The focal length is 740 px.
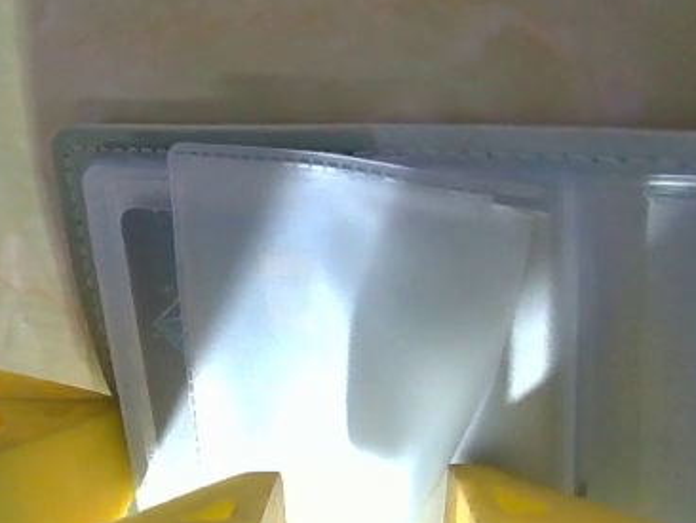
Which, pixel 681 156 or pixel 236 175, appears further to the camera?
pixel 236 175

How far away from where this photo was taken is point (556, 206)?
0.271ft

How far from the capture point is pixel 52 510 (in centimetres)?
11.1

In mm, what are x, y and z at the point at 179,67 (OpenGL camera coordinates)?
(-25, 29, -108)

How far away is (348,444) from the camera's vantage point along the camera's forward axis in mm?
109

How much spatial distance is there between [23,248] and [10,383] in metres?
0.026

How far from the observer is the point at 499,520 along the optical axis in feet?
0.251

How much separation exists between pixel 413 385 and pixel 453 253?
20 mm

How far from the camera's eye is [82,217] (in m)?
0.130

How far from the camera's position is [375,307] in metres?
0.098

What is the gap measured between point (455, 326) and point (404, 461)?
0.023 metres

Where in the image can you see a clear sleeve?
(348, 309)

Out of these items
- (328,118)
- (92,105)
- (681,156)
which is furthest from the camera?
(92,105)

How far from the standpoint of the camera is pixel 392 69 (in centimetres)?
9.0

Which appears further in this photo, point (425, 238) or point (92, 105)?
point (92, 105)

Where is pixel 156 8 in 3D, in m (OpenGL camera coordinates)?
(-0.028, 0.037, -0.106)

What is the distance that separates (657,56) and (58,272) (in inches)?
4.33

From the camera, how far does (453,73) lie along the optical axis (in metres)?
0.086
